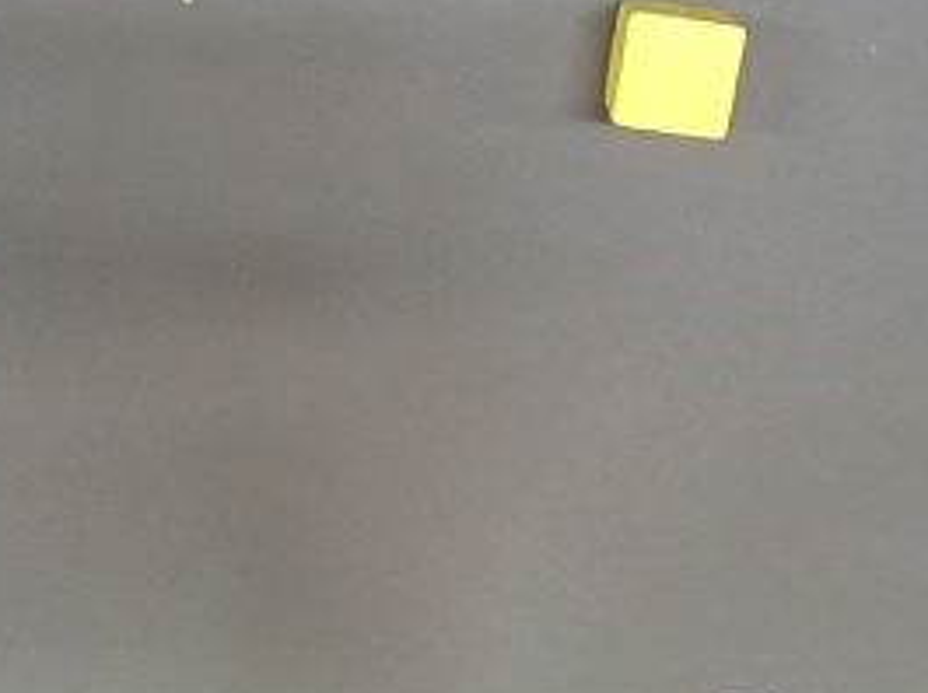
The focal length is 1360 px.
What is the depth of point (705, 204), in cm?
63.2
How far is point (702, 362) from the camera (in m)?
0.656
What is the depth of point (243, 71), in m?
0.629
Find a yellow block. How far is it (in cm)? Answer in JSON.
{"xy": [674, 57], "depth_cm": 56.8}
